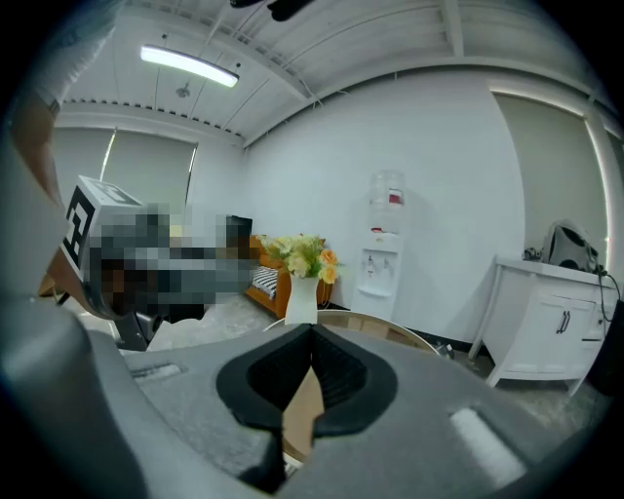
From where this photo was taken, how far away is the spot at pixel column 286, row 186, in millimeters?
Depth: 2045mm.
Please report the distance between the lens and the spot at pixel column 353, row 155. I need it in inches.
Estimated at 55.0in.
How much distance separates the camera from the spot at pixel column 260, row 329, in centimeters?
It's 110.1cm away.
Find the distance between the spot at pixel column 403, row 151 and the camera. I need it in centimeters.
The spot at pixel column 403, row 151 sits about 107.7cm away.
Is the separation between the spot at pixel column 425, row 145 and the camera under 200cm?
yep
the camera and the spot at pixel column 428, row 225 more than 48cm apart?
yep
